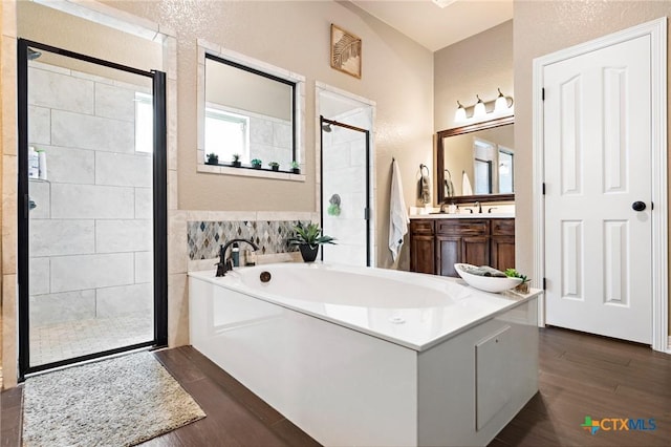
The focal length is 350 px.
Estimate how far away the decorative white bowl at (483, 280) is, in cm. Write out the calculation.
Edge pixels: (453, 266), (515, 287)
Real span ≈ 30.1 cm
Apparent span = √((515 − 453)² + (287 − 266)²) = 65 px
Depth = focal length × real span / apparent span = 350 × 30.1 / 65 = 162.1 cm
